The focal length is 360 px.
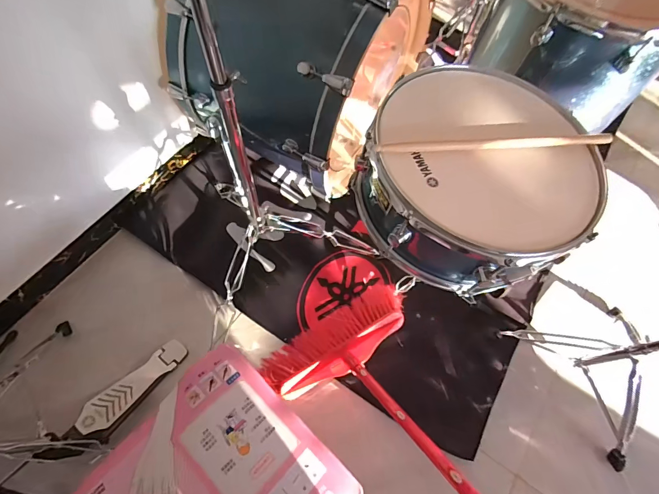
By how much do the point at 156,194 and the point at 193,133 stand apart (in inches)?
8.65

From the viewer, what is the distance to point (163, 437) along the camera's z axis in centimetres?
56.2

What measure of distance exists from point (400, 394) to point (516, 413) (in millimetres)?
319

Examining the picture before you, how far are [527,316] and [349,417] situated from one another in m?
0.57

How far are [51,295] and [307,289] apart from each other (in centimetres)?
69.3

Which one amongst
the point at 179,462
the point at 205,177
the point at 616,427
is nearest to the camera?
the point at 179,462

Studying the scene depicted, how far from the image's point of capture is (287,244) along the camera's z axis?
1082 millimetres

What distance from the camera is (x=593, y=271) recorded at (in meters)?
1.39

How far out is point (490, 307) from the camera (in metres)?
1.01

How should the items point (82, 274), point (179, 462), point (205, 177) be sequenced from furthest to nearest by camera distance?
point (205, 177), point (82, 274), point (179, 462)

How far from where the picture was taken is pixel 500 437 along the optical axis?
2.892 ft

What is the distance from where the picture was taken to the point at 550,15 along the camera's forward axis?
64.9 cm

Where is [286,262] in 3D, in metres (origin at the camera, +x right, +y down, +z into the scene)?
(-0.129, 0.045, 1.065)

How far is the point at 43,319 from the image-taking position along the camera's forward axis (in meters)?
0.94

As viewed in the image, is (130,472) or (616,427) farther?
(616,427)

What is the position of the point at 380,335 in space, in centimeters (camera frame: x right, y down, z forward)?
(11.1, 19.4, 78.2)

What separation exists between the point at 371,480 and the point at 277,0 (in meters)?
1.14

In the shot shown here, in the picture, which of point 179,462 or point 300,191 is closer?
point 179,462

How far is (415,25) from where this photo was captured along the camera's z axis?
0.98 metres

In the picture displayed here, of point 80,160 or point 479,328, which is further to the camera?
point 479,328

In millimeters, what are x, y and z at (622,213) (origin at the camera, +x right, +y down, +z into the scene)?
(1041, -119, 1270)

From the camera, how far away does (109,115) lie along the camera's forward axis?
0.85m

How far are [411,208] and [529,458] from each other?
0.78 meters
